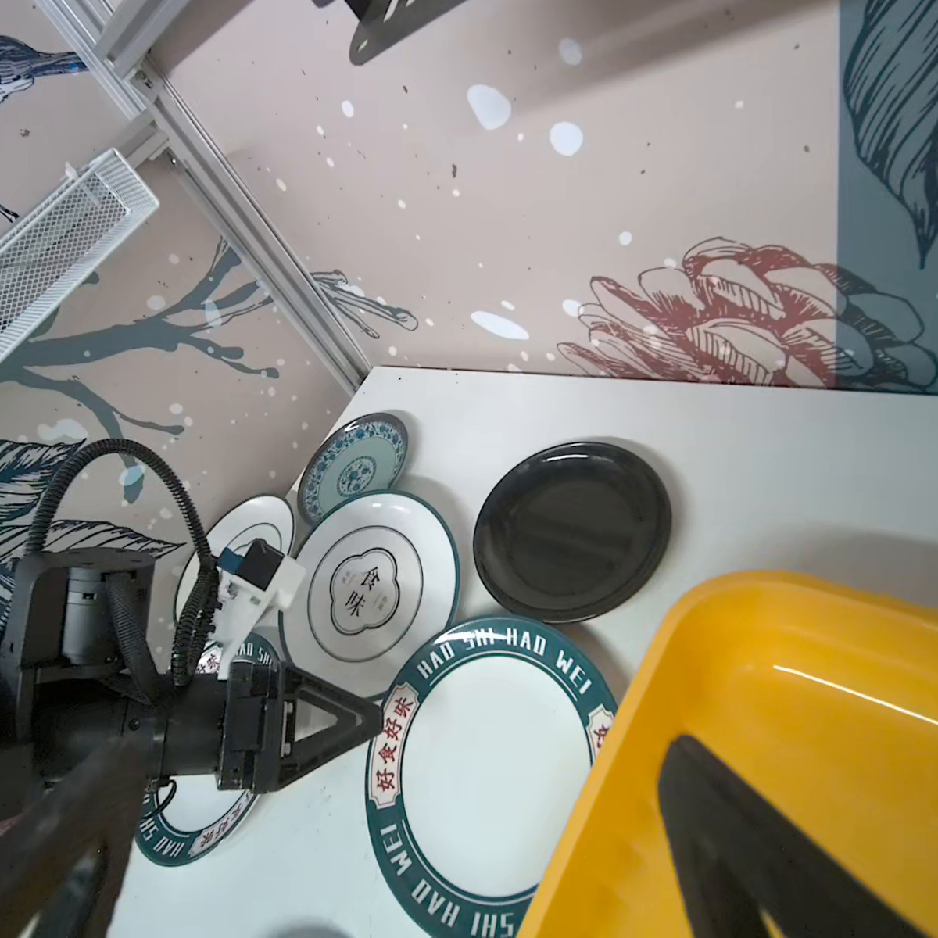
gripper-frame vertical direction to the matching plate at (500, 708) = down
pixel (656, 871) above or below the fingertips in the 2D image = below
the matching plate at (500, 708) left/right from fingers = right by 6.9 centimetres
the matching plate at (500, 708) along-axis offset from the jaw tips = 19.8 centimetres
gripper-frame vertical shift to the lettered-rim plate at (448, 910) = down by 27.7 centimetres
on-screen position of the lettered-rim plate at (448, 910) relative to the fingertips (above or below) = below
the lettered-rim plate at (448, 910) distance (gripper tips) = 29.8 centimetres
